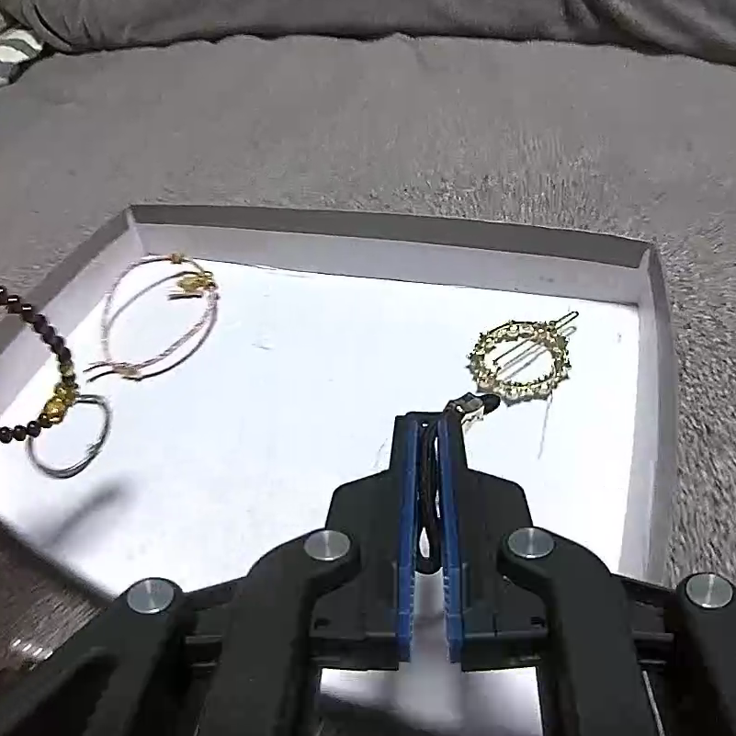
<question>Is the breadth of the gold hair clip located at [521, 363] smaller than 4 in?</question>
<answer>yes</answer>
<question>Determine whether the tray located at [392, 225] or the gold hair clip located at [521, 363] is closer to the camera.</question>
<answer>gold hair clip</answer>
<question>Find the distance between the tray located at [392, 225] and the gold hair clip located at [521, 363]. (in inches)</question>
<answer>3.4</answer>
